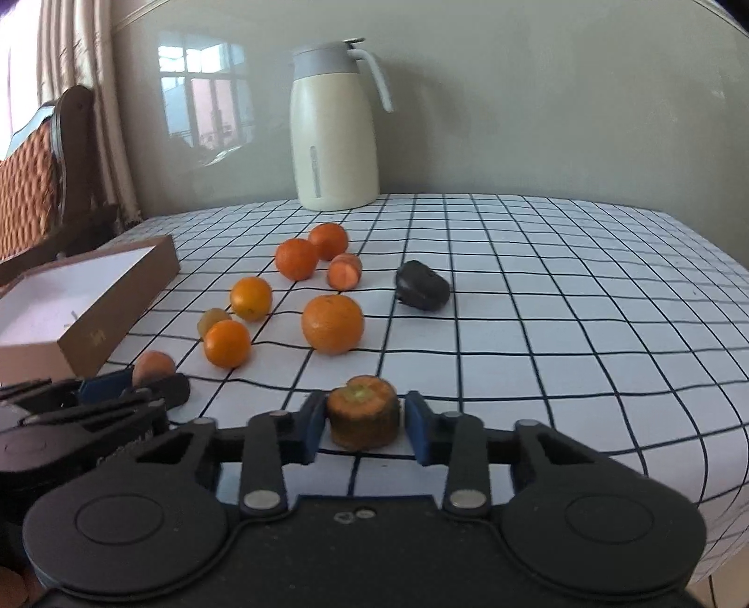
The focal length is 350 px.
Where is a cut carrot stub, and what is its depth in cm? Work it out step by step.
Pixel: (344, 273)
Edge pixels: (329, 266), (360, 278)
Apparent span = √((360 − 329)² + (278 − 266)²) = 33 px
True span ≈ 2.7 cm
Distance from the camera = focal length × true span ÷ apparent span = 350 × 2.7 ÷ 33 = 28.6 cm
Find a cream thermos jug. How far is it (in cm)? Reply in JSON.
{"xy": [334, 150], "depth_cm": 47.0}
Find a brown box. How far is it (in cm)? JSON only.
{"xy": [66, 313], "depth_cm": 31.1}
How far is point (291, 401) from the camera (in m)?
0.19
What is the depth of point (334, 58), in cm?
40.8
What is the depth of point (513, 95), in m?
0.48
